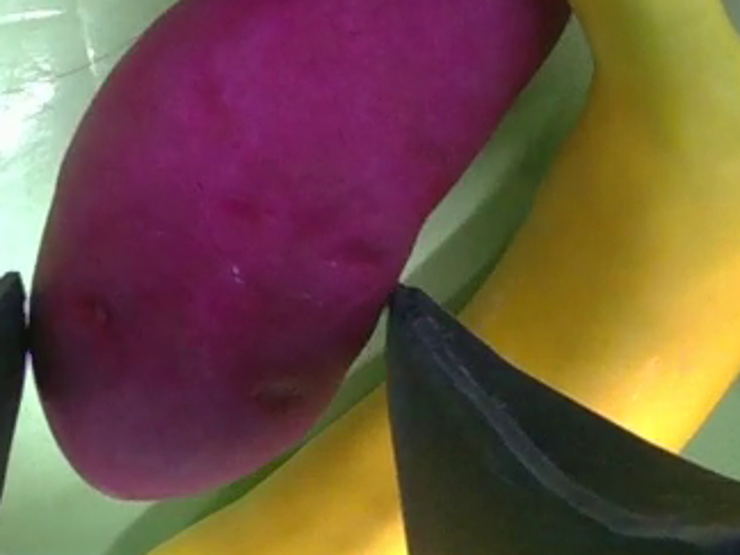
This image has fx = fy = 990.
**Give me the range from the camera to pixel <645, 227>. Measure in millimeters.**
138 mm

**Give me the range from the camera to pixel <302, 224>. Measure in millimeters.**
120 mm

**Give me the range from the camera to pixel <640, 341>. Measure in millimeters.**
143 mm

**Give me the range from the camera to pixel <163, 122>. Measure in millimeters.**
118 mm

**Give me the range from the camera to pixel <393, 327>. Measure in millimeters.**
136 mm

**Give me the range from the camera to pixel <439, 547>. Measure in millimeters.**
112 mm

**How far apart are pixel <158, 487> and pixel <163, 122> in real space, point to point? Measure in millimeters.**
52 mm

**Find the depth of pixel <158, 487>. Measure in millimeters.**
138 mm

